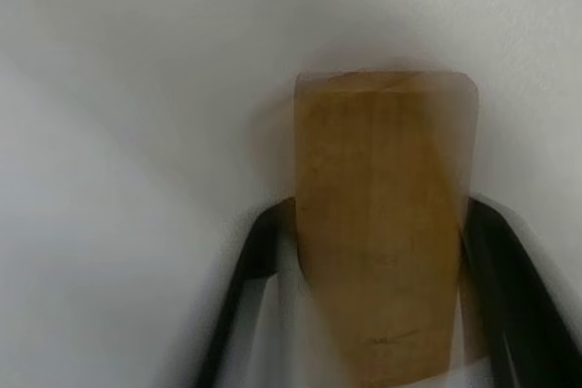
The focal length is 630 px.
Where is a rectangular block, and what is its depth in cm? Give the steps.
Position in the image: (379, 226)
Edges: (294, 225), (460, 232)
Span in the image = sqrt((460 - 294)^2 + (232 - 225)^2) = 166 px
Actual span: about 3.5 cm
Distance = focal length * actual span / span in the image = 630 * 3.5 / 166 = 13.3 cm
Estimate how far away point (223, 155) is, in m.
0.142
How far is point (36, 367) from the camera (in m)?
0.160
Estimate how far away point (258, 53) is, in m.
0.134
